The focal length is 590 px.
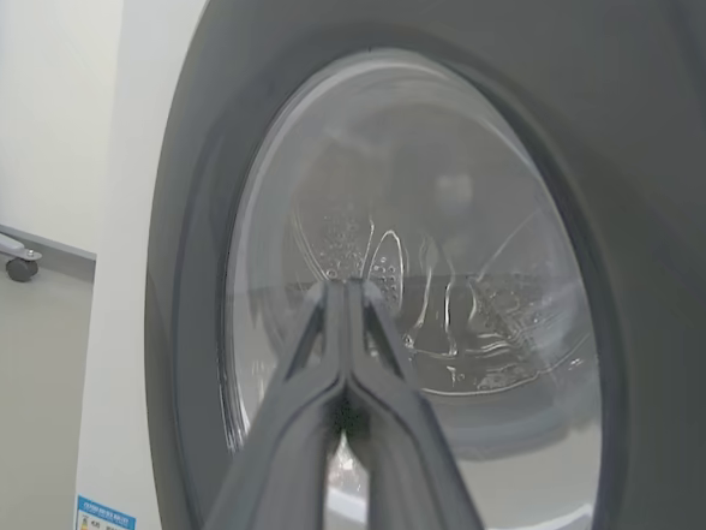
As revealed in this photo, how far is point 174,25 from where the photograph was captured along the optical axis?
41.5 cm

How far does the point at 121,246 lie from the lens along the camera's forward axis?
0.486 m

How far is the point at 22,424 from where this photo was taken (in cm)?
84.5

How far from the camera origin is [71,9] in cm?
106.0

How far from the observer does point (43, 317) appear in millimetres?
1119

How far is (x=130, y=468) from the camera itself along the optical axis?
1.828 ft

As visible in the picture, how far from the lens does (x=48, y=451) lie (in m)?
0.813

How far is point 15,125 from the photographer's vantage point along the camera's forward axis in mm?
1165
